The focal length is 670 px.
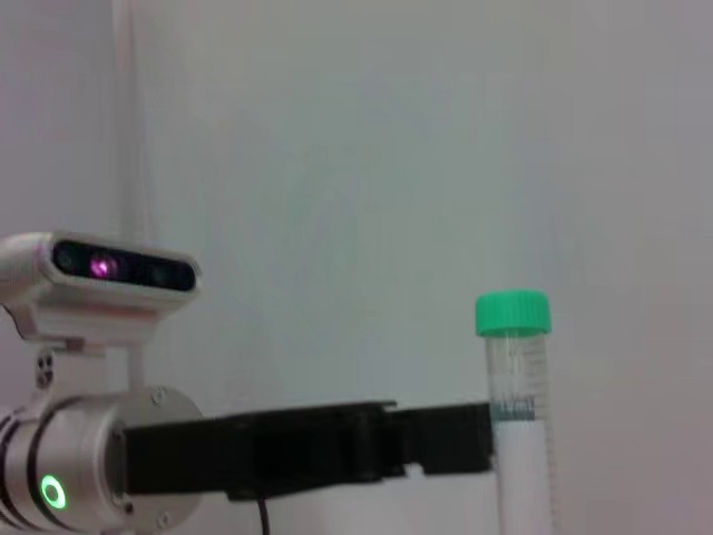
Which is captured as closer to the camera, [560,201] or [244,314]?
[560,201]

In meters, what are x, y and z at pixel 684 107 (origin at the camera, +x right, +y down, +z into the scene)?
(0.229, -0.116, 0.487)

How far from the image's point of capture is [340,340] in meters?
0.669

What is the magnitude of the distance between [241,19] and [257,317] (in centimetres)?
34.7

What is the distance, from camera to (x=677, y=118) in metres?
0.489

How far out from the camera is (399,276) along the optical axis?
0.635 m

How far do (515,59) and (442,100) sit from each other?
74 millimetres

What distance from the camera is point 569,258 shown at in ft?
1.739

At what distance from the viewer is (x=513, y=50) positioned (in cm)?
58.1

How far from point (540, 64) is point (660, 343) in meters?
0.246

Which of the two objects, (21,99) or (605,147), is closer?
(605,147)

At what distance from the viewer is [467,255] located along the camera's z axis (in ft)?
1.939

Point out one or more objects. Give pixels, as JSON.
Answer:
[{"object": "test tube", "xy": [518, 391]}]

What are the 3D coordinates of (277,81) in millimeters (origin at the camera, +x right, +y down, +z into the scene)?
(-95, -206, 744)

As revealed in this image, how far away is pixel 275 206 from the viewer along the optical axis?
73.4 centimetres

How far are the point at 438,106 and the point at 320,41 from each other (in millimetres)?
171

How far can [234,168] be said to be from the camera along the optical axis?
30.57 inches
